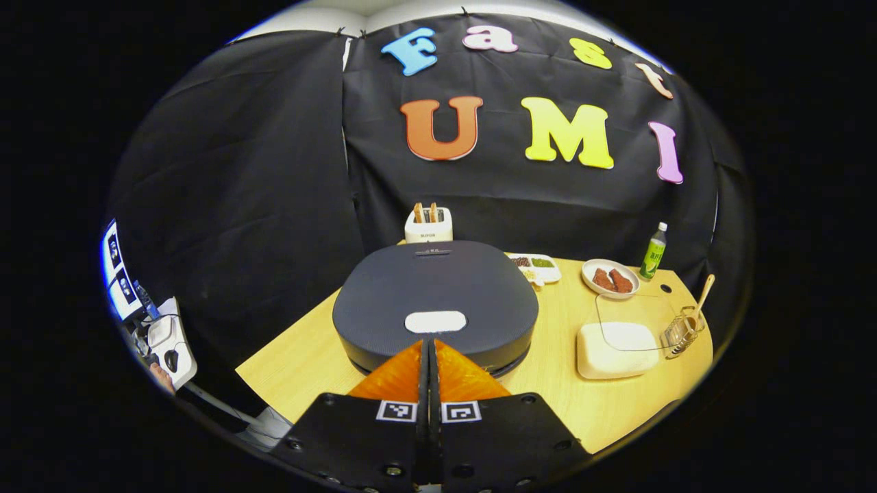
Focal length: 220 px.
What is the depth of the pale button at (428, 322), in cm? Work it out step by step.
Actual size ≈ 5.2 cm
Edges: (404, 323), (466, 321)
Size in pixels = √((466 - 404)² + (323 - 321)²) = 62 px
Distance = focal length × actual size / size in pixels = 220 × 5.2 / 62 = 18.5 cm
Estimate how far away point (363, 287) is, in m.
0.219
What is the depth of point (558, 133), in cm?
55.6
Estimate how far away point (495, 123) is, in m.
0.612
